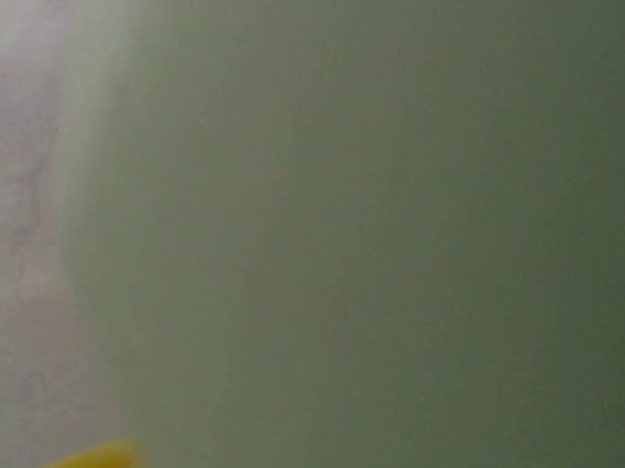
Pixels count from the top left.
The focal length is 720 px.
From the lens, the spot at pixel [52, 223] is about 10.2 in away.
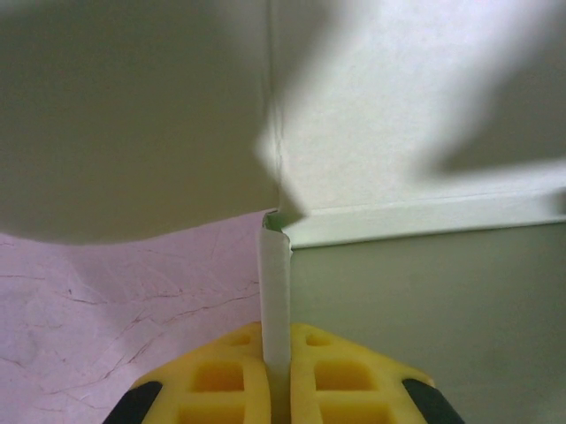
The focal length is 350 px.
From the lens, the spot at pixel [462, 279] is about 4.4 in away.
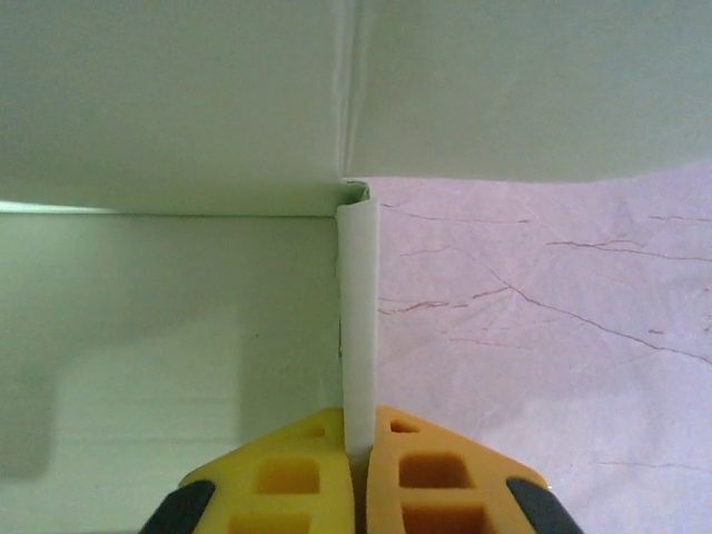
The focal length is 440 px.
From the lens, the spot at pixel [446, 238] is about 4.4 in away.
